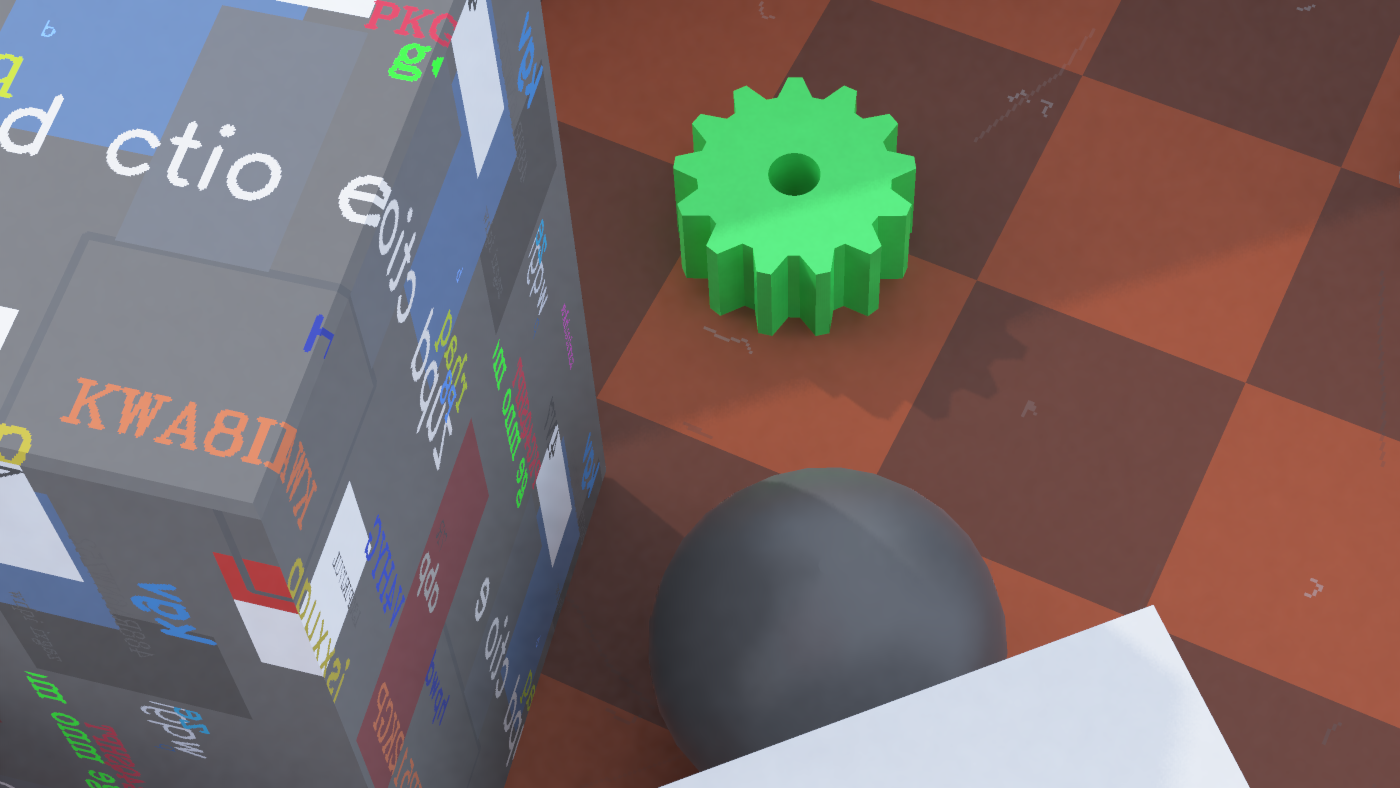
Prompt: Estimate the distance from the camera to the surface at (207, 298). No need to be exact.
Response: Approximately 20 cm.

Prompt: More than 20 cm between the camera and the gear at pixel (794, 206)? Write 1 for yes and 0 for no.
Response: 1

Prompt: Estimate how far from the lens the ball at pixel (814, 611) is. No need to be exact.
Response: The ball at pixel (814, 611) sits about 26 cm away.

